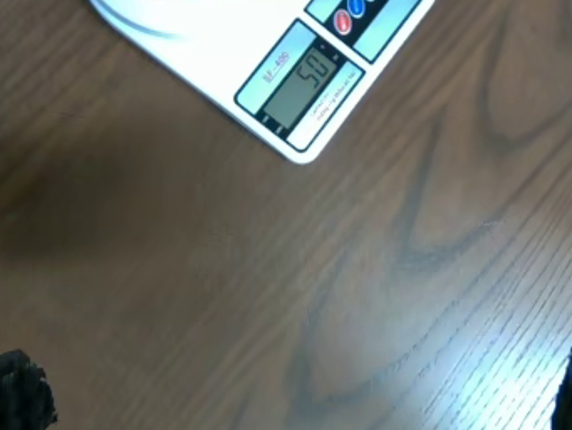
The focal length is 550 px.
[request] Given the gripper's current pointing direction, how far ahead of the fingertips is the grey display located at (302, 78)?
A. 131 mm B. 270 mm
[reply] B.
